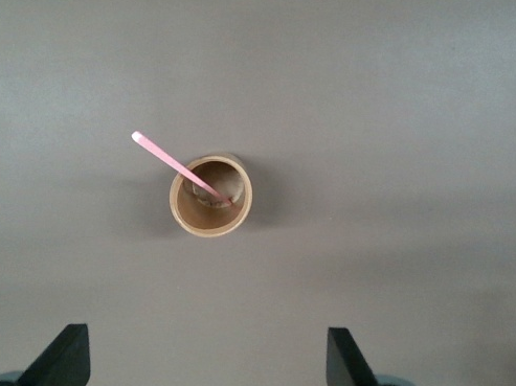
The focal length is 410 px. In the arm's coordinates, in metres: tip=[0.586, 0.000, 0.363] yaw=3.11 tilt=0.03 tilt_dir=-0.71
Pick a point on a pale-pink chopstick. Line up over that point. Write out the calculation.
Pale-pink chopstick: at (206, 186)
Going straight down, the gripper lands at: (229, 223)
Offset right in the picture ≈ -0.025 m
Offset up in the picture ≈ 0.034 m
Picture right, in the arm's axes = (cos(yaw), sin(yaw)) = (cos(3.11), sin(3.11)) = (-1.000, 0.032)
Picture up, in the arm's axes = (-sin(yaw), cos(yaw)) = (-0.032, -1.000)
Move = offset right · picture right + offset up · picture up = -0.025 · (-1.000, 0.032) + 0.034 · (-0.032, -1.000) = (0.024, -0.035) m
Target = tip + move = (0.586, 0.000) + (0.024, -0.035) = (0.610, -0.035) m
Distance to move = √(0.024² + (-0.035)²) = 0.042 m
Lined up before moving (within 0.02 m)? 0.042 ≥ 0.02, so no
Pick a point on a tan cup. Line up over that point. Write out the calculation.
Tan cup: at (206, 217)
Going straight down, the gripper lands at: (229, 223)
Offset right in the picture ≈ -0.028 m
Offset up in the picture ≈ -0.003 m
Picture right, in the arm's axes = (cos(yaw), sin(yaw)) = (cos(3.11), sin(3.11)) = (-1.000, 0.032)
Picture up, in the arm's axes = (-sin(yaw), cos(yaw)) = (-0.032, -1.000)
Move = offset right · picture right + offset up · picture up = -0.028 · (-1.000, 0.032) + (-0.003) · (-0.032, -1.000) = (0.028, 0.002) m
Target = tip + move = (0.586, 0.000) + (0.028, 0.002) = (0.614, 0.002) m
Distance to move = √(0.028² + 0.002²) = 0.028 m
Lined up before moving (within 0.02 m)? 0.028 ≥ 0.02, so no
